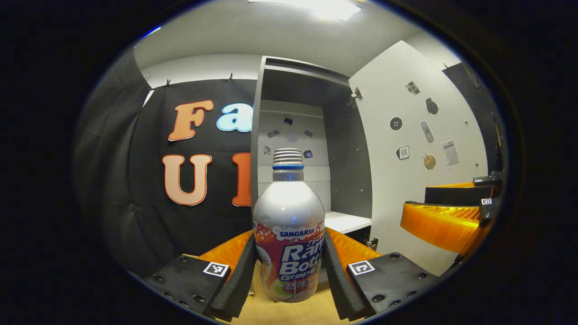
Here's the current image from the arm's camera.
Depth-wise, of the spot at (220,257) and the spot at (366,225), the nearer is the spot at (220,257).
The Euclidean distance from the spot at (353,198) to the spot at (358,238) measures 173 millimetres.
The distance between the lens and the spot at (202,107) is 748 millimetres.
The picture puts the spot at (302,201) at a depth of 97 millimetres.
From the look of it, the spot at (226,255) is 83 millimetres from the camera.
